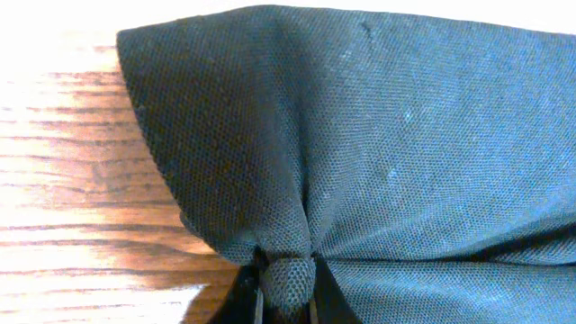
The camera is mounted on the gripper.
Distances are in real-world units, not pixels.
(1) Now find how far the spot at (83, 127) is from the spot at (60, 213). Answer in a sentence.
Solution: They're about 1 inch apart.
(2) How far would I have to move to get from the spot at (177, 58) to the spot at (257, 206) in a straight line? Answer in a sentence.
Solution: They're about 2 inches apart.
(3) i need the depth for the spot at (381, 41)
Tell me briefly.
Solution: Roughly 3 inches.
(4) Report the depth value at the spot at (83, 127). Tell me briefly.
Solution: About 3 inches.
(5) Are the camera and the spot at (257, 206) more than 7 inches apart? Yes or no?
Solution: no
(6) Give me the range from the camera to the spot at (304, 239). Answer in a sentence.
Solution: It's roughly 3 inches from the lens.
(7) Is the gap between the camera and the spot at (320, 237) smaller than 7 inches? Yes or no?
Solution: yes
